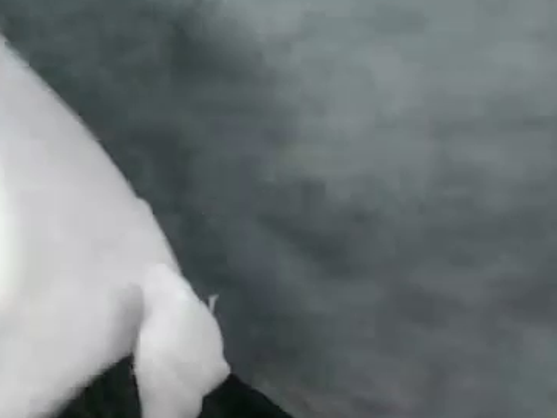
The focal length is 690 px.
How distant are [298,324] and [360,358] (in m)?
0.016

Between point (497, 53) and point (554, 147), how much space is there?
0.020m

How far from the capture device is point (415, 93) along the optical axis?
12.0 centimetres

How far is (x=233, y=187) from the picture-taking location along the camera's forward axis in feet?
0.420

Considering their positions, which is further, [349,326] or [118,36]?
[349,326]

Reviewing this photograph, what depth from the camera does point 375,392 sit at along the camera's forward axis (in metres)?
0.151

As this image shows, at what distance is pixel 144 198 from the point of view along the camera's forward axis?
12.5 cm

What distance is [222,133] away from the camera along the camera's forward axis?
12.3 cm

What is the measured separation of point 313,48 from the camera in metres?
0.116

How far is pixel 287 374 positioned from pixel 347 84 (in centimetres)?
6.5

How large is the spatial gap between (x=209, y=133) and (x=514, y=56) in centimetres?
5.1

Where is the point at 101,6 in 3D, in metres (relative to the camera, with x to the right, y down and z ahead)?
(-0.028, -0.032, 0.113)

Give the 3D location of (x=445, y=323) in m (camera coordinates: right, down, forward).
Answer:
(0.033, 0.023, 0.142)

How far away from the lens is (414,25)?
0.376 ft

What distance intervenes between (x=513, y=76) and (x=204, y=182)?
5.5 cm

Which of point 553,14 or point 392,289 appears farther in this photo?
point 392,289

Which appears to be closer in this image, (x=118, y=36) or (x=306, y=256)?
(x=118, y=36)

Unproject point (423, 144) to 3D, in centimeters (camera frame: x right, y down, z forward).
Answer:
(2.5, -1.1, 12.4)

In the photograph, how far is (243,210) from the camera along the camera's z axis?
0.130 metres

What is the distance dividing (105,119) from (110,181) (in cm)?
1.1

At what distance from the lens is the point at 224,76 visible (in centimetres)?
11.8
